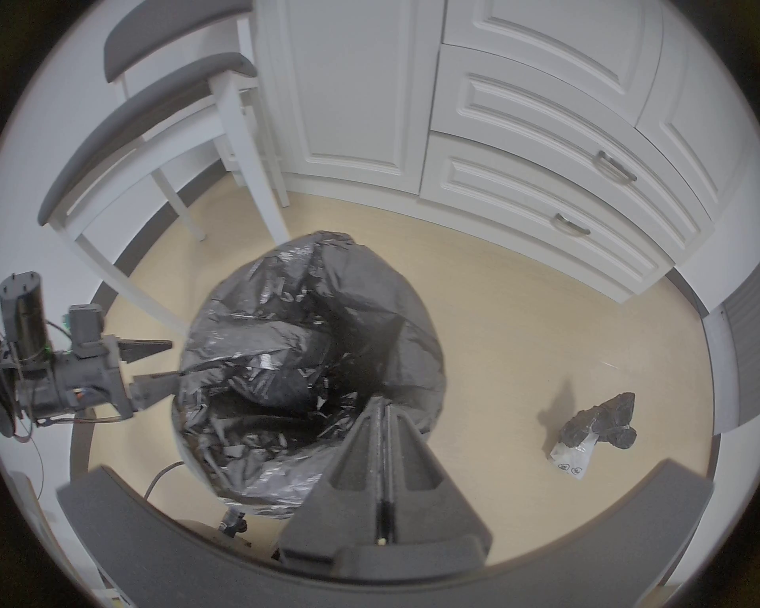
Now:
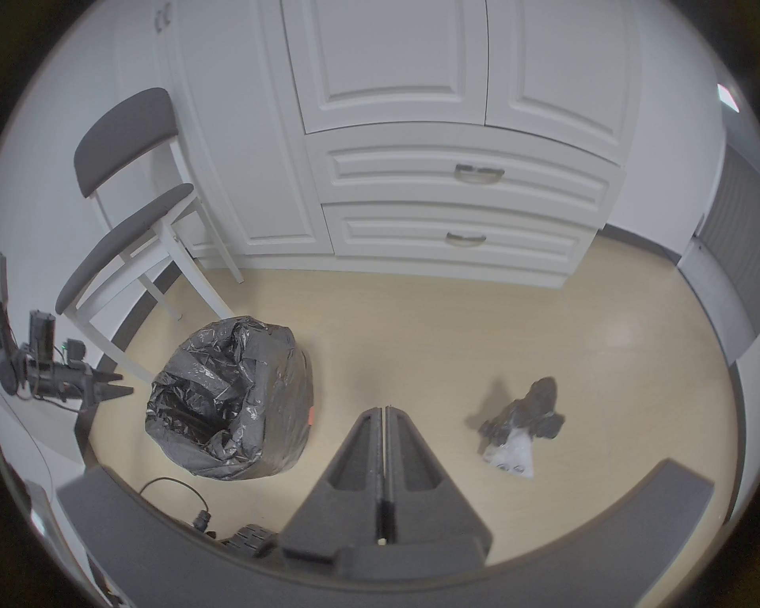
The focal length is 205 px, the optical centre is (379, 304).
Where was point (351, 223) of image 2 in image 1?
[457, 165]
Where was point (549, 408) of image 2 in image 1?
[627, 421]
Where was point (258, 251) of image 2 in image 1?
[317, 172]
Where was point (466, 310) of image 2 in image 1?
[547, 299]
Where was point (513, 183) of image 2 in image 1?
[636, 192]
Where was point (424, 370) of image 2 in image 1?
[508, 355]
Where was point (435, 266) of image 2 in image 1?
[525, 242]
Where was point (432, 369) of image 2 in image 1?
[514, 355]
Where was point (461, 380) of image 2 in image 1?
[539, 373]
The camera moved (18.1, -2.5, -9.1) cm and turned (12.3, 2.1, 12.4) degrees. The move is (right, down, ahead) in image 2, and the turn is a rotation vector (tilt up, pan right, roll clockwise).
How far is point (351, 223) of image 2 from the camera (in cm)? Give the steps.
In image 1: (457, 165)
Lens distortion: too large to triangulate
Depth by eye ≈ 56.0 cm
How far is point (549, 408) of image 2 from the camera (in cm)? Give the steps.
In image 1: (627, 421)
Lens distortion: too large to triangulate
Depth by eye ≈ 24.3 cm
